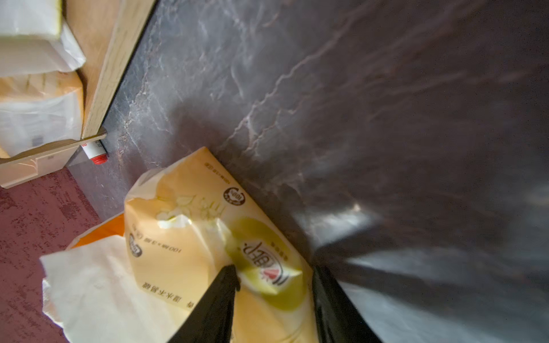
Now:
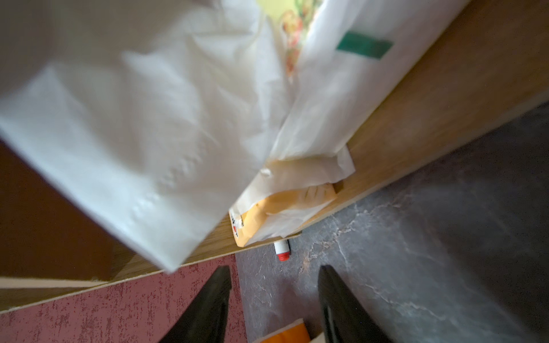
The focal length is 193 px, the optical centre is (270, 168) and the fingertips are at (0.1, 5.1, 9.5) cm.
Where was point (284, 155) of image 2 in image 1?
out of view
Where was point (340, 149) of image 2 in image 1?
[59, 32]
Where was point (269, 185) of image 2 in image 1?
out of view
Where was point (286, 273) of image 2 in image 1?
[113, 175]
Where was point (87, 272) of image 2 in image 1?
out of view
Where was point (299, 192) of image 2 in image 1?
[11, 82]
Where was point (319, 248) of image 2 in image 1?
[122, 143]
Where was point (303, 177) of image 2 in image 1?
[11, 63]
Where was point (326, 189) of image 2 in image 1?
[62, 79]
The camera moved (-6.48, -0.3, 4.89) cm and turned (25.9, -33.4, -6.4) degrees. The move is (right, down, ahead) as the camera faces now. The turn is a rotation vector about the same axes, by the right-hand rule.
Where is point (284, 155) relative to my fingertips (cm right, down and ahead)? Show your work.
Same point in image 1: out of view, so can't triangulate
Depth ~ 9.4 cm
Right of the camera = (x - centre x) * depth / focal length = (284 - 270) * 9.4 / 193 = 0.7 cm
Down from the camera = (y - centre y) * depth / focal length = (155 - 168) * 9.4 / 193 = -0.6 cm
Offset = (right, down, depth) - fingertips = (0.7, -0.6, 9.4) - (0.1, 5.1, 9.5) = (0.6, -5.7, -0.1) cm
Between the fingers? no
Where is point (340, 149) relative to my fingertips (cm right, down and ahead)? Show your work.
Same point in image 1: (59, 32)
Lens distortion: small
Without the rotation = (59, 32) rotated by (-25.9, 33.4, 6.4) degrees = (241, 149)
Disparity in x = 241 - 340 = -99 px
Pixels from centre = 241 - 270 = -29 px
Depth = (focal length * move right - pixels from centre * move ahead) / disparity = (193 * (-6.48) - (-29) * 4.89) / (-99) = (-1250.64 - (-141.81)) / (-99) = -1108.83 / (-99) = 11.2 cm
Right of the camera = (x - centre x) * depth / focal length = (340 - 270) * 11.2 / 193 = 4.1 cm
Down from the camera = (y - centre y) * depth / focal length = (149 - 168) * 11.2 / 193 = -1.1 cm
Offset = (right, down, depth) - fingertips = (4.1, -1.1, 11.2) - (0.1, 5.1, 9.5) = (4.0, -6.2, 1.7) cm
Between the fingers? no
